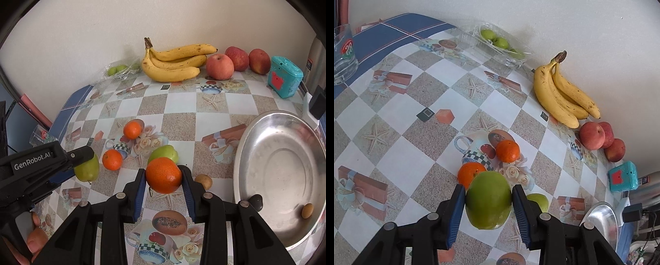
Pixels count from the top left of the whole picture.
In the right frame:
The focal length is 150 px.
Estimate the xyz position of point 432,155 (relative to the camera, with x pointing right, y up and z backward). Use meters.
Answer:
(-0.092, -0.031, -0.197)

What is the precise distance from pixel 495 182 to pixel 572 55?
41.4 centimetres

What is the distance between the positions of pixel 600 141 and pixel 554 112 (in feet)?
0.477

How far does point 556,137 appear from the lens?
1.024 feet

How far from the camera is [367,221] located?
113 millimetres

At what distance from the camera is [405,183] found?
163 millimetres

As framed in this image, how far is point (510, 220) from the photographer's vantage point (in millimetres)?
196

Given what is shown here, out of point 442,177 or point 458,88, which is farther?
point 458,88

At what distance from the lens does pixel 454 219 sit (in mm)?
71

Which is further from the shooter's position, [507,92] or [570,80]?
[570,80]

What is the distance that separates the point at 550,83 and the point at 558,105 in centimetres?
6.5

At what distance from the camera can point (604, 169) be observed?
36.1cm

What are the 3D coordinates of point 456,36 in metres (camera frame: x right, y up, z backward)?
(-0.114, 0.289, -0.368)

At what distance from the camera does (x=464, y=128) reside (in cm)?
23.7

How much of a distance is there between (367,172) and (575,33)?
0.534 meters

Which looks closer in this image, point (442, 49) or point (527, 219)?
point (527, 219)

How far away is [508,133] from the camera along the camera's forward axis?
0.266 m
